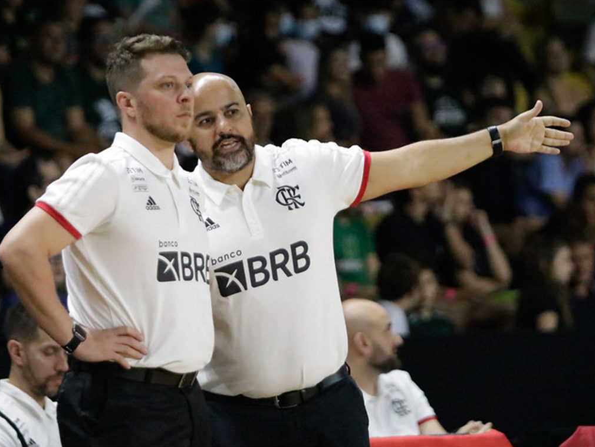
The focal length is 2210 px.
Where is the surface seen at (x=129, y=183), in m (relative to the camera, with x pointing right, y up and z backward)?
(-0.55, 0.13, -7.30)

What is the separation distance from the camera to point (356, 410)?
8.39 meters

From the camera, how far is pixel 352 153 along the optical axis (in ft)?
28.0

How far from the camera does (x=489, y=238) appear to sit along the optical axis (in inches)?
708

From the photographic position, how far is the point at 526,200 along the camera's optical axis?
64.6 feet

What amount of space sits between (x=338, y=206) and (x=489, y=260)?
9409 mm

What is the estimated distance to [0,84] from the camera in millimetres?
15765

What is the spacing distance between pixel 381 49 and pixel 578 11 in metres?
4.69

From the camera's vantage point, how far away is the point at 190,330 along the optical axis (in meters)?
7.33

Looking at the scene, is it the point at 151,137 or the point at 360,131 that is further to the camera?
the point at 360,131

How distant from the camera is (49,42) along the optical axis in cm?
1620

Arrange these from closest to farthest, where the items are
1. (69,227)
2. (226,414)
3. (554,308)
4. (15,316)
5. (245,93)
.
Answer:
(69,227) → (226,414) → (15,316) → (554,308) → (245,93)

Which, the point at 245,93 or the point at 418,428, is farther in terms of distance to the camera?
the point at 245,93

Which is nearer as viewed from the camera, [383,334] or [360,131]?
[383,334]

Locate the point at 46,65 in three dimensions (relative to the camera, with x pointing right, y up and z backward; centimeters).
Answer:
(-185, 116, -1634)

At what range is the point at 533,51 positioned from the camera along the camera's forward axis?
23782 millimetres

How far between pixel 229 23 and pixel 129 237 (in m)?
13.2

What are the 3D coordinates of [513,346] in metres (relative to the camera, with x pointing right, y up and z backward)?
(1.31, -0.74, -13.37)

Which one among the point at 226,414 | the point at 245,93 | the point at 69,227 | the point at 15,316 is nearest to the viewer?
the point at 69,227

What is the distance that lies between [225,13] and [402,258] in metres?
5.78

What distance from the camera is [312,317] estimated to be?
814 centimetres

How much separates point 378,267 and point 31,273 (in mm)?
9321

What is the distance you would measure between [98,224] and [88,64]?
9.93 m
